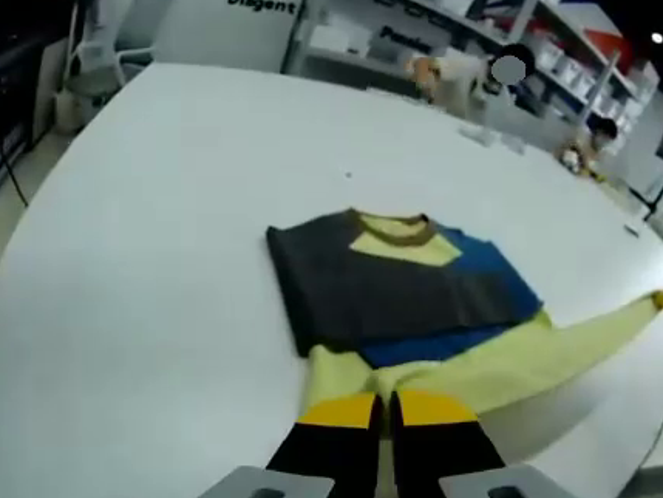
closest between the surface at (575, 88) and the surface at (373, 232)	surface at (373, 232)
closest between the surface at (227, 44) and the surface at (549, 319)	surface at (549, 319)
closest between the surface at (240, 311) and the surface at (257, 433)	surface at (257, 433)
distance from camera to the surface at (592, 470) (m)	0.208
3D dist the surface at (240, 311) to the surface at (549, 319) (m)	0.391
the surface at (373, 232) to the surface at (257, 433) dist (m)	0.281
